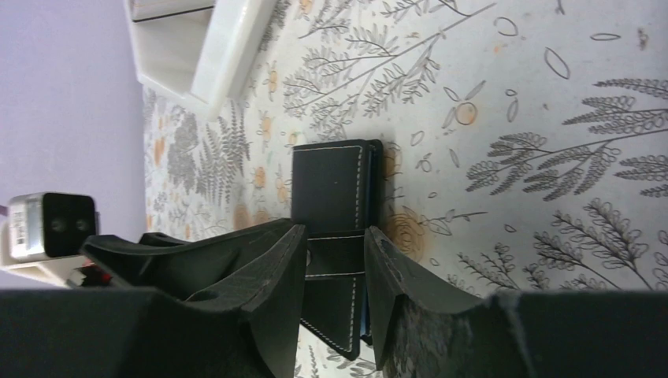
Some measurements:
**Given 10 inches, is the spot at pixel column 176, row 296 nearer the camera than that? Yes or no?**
Yes

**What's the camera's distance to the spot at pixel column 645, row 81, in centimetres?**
Depth: 9.5 centimetres.

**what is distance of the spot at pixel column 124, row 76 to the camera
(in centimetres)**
The camera is 68.5 centimetres from the spot at pixel column 124, row 76.

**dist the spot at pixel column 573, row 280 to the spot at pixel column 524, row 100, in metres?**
They're about 0.063 metres apart.

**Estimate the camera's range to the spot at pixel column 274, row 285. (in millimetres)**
82 millimetres, roughly.

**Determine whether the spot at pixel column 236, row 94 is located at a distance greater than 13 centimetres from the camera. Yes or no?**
Yes

